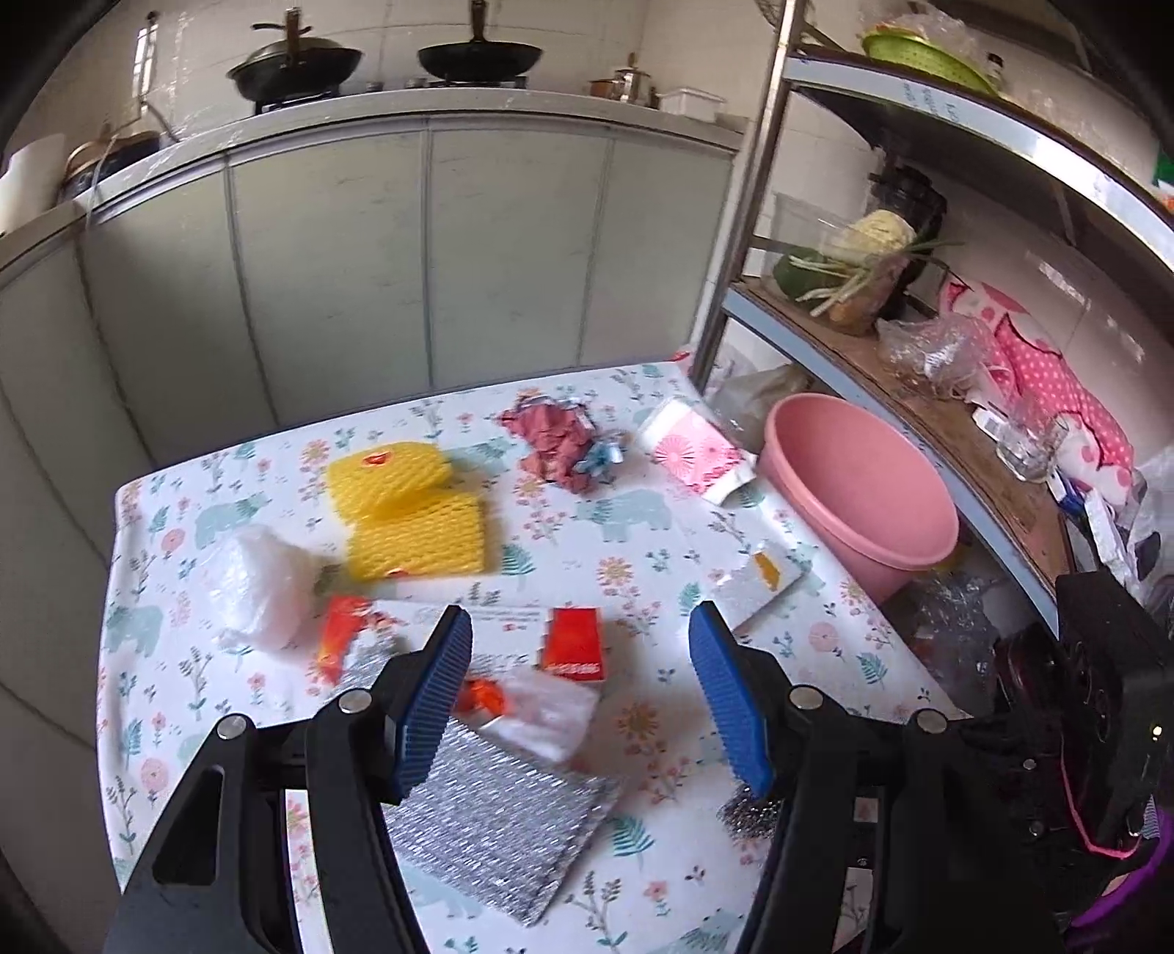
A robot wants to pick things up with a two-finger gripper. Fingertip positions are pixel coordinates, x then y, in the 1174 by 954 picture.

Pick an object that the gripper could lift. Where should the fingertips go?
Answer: [[531, 485], [602, 426]]

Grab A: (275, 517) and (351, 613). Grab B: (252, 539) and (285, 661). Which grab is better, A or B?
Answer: B

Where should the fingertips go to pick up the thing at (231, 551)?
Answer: [[197, 602], [323, 582]]

